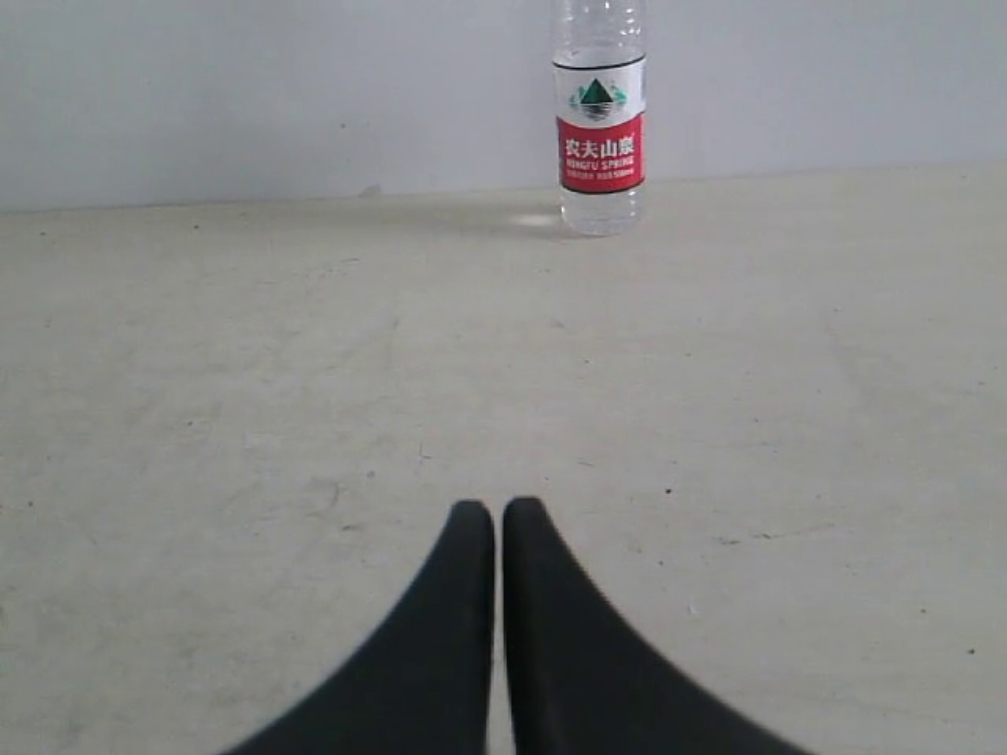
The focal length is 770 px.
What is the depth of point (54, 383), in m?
0.50
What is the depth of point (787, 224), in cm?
57.3
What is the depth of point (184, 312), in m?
0.56
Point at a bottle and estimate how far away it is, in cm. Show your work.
Position in the image: (600, 58)
Edge pixels: (559, 117), (642, 117)
Span in pixels = 642 - 559 = 83 px
Actual span ~ 5.7 cm
Depth = focal length * actual span / span in pixels = 770 * 5.7 / 83 = 52.9 cm
